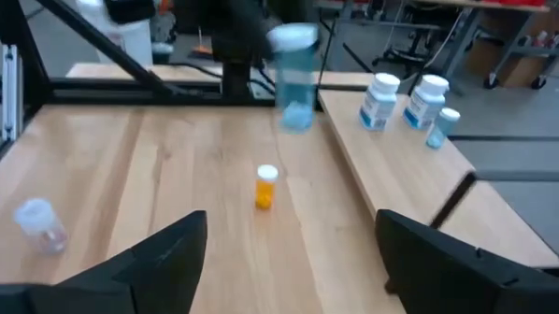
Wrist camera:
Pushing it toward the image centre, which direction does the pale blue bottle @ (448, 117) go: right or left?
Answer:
left
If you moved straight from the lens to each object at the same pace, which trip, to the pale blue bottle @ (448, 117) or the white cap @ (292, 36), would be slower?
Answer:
the pale blue bottle
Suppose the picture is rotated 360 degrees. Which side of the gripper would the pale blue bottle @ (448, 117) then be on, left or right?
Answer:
right
